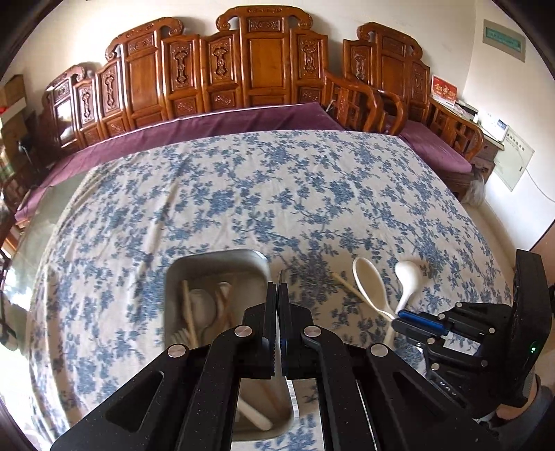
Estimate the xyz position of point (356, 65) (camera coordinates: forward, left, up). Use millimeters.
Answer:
(895, -465, 1009)

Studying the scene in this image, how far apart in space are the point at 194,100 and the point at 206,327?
3.813 feet

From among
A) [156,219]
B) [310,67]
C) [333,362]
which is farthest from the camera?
[310,67]

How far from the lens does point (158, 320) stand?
0.237m

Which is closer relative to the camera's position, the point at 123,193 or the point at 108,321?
the point at 108,321

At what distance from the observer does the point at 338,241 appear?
0.322 m

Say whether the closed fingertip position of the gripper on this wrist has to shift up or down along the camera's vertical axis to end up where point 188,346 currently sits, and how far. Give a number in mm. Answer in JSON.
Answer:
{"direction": "down", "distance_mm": 91}

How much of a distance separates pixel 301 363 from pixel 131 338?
270mm

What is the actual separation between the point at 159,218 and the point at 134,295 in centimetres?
15.1

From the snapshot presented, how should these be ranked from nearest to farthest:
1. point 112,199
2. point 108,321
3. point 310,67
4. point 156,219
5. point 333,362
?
point 333,362, point 108,321, point 156,219, point 112,199, point 310,67

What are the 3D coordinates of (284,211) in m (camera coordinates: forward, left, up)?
(0.360, -0.012, 0.042)

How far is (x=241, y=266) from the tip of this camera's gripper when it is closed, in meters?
0.147

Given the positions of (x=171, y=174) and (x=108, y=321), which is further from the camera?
(x=171, y=174)

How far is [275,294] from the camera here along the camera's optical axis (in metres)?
0.110

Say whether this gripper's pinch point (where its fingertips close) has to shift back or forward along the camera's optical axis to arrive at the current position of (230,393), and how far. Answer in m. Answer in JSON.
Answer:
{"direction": "back", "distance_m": 0.082}

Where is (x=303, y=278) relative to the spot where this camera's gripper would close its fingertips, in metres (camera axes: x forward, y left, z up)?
(0.154, -0.036, -0.022)

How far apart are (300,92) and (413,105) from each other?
81.0cm

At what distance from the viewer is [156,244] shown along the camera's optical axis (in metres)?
0.312

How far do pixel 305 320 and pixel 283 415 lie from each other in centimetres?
18.2

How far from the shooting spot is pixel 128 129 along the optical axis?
933 millimetres

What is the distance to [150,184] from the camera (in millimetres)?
411

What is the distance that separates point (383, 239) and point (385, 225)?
0.116 feet

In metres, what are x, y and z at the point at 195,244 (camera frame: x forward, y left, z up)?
(0.314, 0.127, -0.013)

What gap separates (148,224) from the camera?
1.111 feet

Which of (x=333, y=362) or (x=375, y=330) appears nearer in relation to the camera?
(x=333, y=362)

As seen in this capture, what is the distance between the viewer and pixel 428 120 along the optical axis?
1.058 metres

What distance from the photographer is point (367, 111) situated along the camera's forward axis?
0.707m
